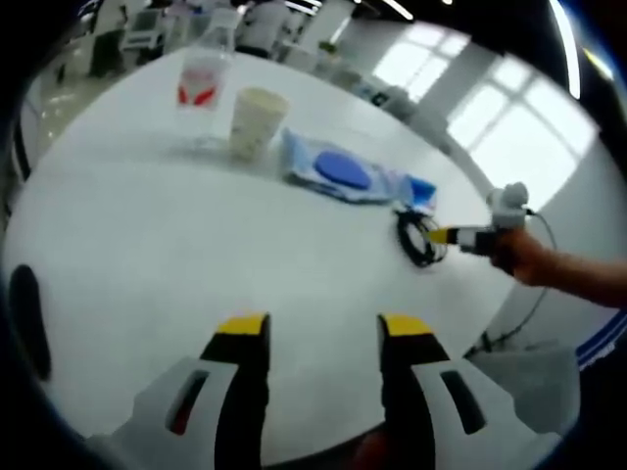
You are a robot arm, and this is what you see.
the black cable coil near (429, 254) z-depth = 32 cm
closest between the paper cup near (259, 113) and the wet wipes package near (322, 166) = The paper cup
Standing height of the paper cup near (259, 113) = 8 cm
